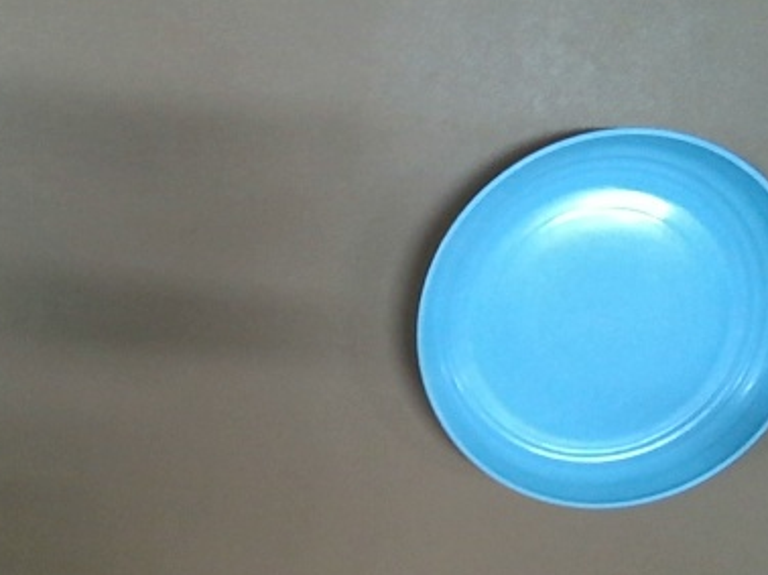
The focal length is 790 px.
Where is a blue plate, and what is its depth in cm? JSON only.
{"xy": [618, 309], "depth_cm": 40.9}
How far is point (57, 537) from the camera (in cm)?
45.8
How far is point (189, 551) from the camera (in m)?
0.459
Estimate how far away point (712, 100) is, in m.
0.382
